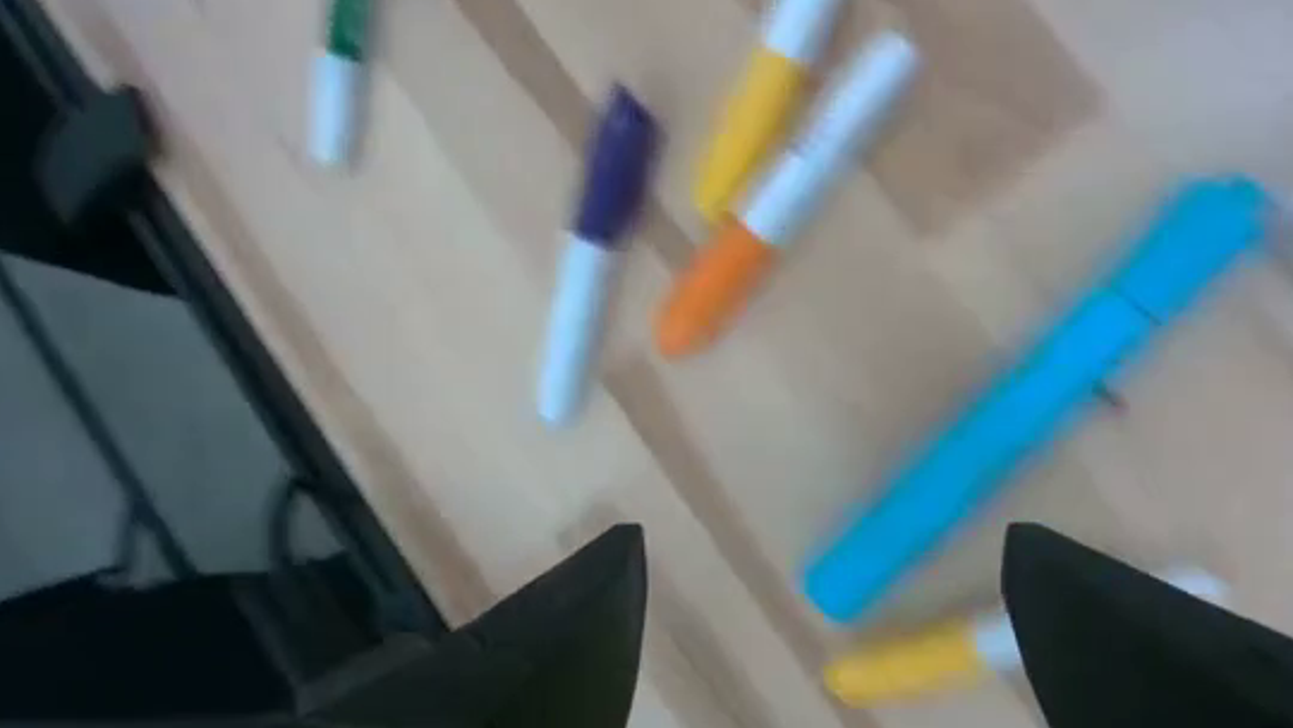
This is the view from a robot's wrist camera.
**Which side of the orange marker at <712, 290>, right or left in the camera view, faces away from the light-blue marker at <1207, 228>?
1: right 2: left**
2

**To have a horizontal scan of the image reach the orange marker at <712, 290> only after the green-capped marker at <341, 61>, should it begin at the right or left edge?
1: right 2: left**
2

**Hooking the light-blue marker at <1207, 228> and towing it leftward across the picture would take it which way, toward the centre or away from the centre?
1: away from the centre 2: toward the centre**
2

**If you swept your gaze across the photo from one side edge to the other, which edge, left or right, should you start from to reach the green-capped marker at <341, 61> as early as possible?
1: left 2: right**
1

